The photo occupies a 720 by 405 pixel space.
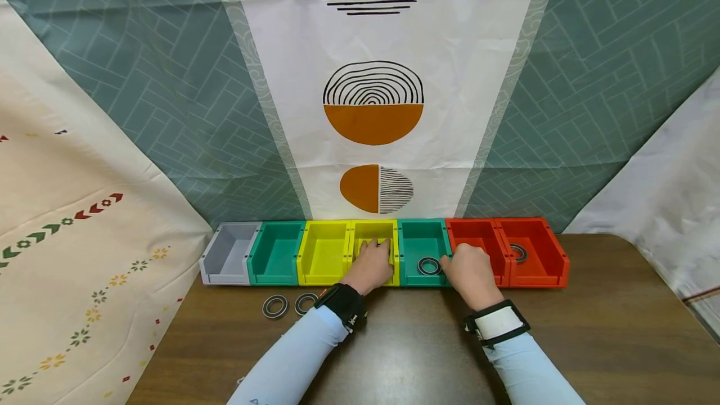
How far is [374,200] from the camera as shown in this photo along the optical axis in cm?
56.6

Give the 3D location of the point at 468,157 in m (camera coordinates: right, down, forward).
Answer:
(0.184, -0.091, 0.469)

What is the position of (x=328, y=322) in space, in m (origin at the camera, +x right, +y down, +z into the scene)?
(-0.053, 0.202, 0.404)

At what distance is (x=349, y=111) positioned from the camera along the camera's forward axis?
1.357ft

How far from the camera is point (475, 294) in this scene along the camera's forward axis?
404 mm

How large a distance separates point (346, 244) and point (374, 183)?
0.526 ft

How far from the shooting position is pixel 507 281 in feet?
1.69

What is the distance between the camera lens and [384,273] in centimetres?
50.1

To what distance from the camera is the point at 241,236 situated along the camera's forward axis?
700mm

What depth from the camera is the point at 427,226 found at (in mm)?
664

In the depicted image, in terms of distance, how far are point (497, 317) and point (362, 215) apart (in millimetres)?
336

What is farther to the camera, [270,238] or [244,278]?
[270,238]

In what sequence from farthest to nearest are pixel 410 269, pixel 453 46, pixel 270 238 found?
pixel 270 238 > pixel 410 269 > pixel 453 46

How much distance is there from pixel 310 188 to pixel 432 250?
1.061 feet

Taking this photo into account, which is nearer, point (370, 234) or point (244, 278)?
point (244, 278)

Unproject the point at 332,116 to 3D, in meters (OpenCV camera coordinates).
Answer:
(-0.051, -0.155, 0.424)

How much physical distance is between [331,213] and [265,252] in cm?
19.0

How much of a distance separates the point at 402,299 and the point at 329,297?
0.19m

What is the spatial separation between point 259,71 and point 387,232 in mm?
436

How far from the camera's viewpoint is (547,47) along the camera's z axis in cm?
33.6

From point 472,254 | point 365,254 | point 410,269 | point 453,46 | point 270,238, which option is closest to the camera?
point 453,46

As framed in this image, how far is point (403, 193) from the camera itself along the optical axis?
54.4 centimetres

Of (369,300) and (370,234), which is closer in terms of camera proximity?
(369,300)
